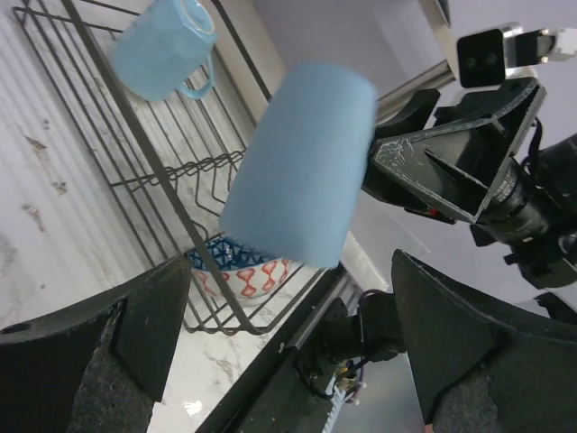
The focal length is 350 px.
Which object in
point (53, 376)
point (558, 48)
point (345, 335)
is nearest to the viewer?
point (53, 376)

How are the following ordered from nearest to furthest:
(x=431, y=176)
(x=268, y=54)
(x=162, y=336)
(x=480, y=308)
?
(x=480, y=308), (x=162, y=336), (x=431, y=176), (x=268, y=54)

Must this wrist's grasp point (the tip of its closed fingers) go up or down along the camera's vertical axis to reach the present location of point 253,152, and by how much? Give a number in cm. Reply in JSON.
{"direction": "up", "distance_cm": 5.2}

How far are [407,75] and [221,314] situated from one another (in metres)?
0.571

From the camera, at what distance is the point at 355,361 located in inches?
23.54

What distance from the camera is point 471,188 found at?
0.222 m

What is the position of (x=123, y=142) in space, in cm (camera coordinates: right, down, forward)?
(-19.7, -8.7, 40.7)

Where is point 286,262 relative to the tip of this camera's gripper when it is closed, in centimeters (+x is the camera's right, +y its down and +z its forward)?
(-0.6, 2.7, 20.7)

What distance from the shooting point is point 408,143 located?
0.203m

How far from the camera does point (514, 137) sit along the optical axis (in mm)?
219

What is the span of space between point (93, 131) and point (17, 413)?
0.384 metres

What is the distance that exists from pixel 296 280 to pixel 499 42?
0.432 meters

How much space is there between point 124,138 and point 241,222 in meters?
0.306

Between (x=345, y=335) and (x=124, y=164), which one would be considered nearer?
(x=124, y=164)

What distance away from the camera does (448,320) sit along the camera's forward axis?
0.094 metres

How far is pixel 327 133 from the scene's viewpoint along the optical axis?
0.582 feet

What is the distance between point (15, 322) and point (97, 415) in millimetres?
249

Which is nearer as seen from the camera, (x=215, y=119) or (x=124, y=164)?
(x=124, y=164)

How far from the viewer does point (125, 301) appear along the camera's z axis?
9.4 cm

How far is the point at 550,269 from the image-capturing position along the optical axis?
311 millimetres

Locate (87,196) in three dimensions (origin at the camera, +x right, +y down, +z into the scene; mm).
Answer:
(-204, -21, 347)

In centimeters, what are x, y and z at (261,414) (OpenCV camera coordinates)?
(-3.9, 23.3, 41.7)

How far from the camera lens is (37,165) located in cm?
32.0

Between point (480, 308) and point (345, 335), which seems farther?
point (345, 335)

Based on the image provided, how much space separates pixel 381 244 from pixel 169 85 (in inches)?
22.65

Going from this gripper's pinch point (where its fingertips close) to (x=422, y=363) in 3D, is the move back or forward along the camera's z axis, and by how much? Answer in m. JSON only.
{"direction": "back", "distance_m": 0.036}

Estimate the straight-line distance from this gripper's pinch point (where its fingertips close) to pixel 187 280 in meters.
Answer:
0.043
